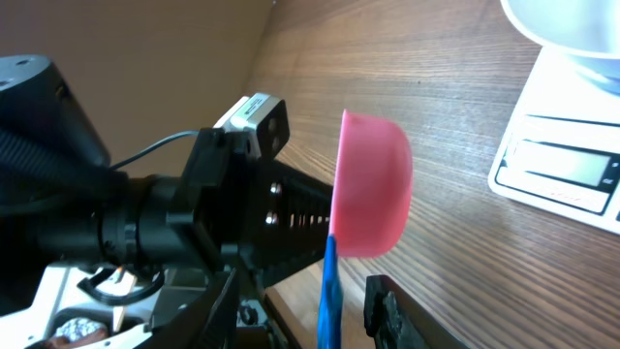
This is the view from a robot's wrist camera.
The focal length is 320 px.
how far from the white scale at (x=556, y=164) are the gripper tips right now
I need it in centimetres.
Distance from the claw tips to the white scale at (x=556, y=164) is estimated at 20.9 centimetres.

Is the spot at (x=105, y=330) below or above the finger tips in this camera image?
The spot at (x=105, y=330) appears below the finger tips in the camera image.

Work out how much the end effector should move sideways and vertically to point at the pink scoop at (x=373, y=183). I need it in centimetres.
The planar move that aligns the end effector with the pink scoop at (x=373, y=183) is 2.7 centimetres right and 1.3 centimetres up.

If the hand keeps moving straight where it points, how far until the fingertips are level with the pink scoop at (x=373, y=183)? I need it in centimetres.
The pink scoop at (x=373, y=183) lies ahead of the gripper tips, along the gripper axis, by 4.5 centimetres.

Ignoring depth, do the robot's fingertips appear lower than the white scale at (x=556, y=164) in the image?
Yes.

